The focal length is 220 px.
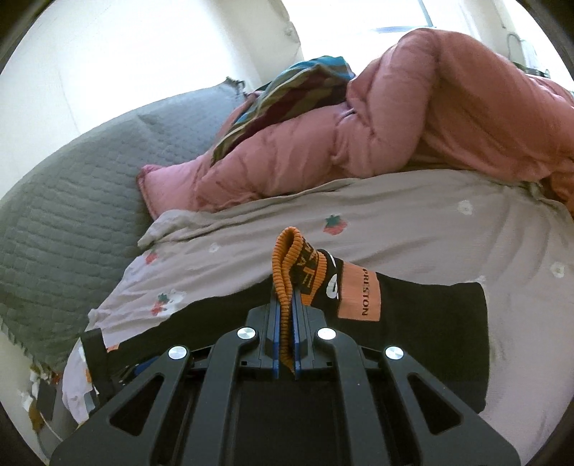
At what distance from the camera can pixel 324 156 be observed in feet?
1.628

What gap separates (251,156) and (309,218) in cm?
22.8

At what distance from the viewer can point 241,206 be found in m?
0.590

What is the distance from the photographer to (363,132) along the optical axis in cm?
42.8

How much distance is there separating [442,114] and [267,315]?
1.782ft

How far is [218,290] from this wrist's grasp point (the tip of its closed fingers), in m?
0.332

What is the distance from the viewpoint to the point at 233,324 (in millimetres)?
332

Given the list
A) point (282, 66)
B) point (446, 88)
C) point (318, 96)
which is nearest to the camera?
point (446, 88)

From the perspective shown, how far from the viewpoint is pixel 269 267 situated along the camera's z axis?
16.34 inches

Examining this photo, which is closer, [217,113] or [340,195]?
[340,195]

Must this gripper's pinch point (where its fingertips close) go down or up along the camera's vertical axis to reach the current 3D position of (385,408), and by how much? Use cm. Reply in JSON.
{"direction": "down", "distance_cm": 1.8}

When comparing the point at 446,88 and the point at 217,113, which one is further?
the point at 217,113

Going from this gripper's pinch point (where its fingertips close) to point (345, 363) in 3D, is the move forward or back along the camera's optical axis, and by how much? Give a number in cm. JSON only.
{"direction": "back", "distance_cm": 6.8}

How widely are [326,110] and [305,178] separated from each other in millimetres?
198

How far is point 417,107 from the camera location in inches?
13.20

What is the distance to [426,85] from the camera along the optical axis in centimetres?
28.6

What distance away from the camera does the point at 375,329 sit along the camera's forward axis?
0.187 m

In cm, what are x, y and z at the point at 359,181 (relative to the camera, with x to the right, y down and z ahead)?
(17.1, -12.4, 47.6)

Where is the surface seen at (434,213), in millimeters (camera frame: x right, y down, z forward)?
(288, -43, 353)

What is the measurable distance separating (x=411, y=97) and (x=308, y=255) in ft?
1.368

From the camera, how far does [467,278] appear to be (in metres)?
0.238

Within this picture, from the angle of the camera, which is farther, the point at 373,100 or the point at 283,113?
the point at 283,113

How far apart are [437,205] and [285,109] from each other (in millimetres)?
451

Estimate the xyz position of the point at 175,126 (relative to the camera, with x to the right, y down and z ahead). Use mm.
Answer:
(-585, -589, 973)

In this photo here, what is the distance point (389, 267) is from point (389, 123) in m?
0.298

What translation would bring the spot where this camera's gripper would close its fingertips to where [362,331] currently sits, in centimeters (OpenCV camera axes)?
(7.4, 5.5, 6.1)

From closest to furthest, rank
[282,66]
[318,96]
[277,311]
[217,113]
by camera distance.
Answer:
[277,311] → [318,96] → [217,113] → [282,66]
